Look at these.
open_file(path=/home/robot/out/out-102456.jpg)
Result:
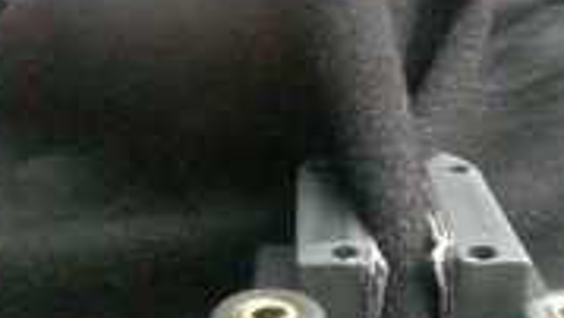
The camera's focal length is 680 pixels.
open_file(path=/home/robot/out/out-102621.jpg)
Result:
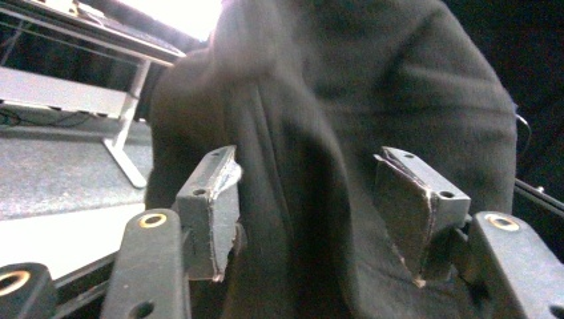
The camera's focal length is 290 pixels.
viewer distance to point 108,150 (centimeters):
169.6
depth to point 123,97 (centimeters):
169.1
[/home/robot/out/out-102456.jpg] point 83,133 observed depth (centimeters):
13.4
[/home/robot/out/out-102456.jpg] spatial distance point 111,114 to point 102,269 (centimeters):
3.5
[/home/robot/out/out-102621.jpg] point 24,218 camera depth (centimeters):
105.8
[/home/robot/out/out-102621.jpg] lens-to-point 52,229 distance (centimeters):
105.2
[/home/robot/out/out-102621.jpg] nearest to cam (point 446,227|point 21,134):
point 446,227
